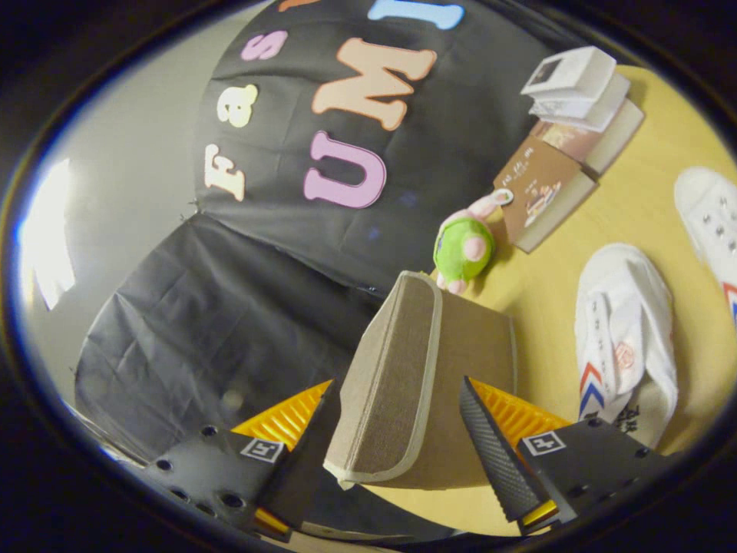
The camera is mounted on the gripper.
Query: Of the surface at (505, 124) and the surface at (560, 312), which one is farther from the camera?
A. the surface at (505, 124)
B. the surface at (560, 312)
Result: A
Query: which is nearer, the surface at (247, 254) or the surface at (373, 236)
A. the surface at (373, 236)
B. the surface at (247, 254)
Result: A
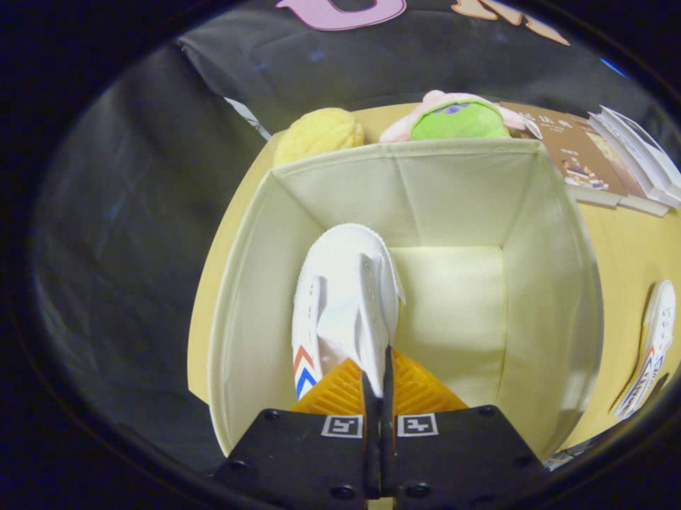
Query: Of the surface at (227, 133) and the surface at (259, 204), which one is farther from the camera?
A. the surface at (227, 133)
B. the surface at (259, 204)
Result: A
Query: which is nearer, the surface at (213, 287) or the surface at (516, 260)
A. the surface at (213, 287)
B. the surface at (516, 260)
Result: B
